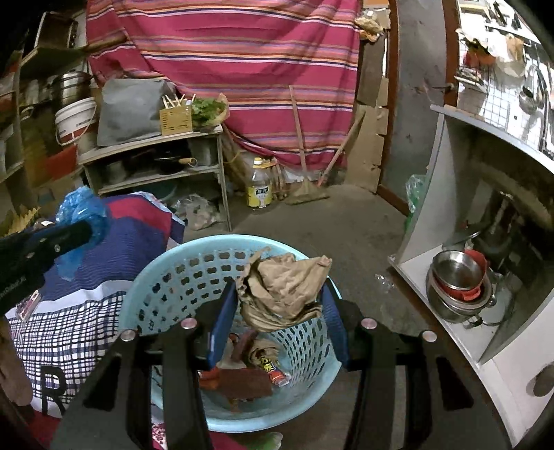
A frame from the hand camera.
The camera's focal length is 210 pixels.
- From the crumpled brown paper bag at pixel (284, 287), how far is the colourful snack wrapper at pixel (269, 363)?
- 12 in
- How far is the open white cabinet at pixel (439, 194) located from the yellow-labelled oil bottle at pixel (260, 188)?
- 37 in
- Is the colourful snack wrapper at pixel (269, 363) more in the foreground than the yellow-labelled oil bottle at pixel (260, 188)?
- yes
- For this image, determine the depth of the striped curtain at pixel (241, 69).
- 40 in
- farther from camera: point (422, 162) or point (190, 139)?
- point (422, 162)
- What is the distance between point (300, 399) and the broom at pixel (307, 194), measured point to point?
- 55 in
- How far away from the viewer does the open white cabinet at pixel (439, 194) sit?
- 24 in
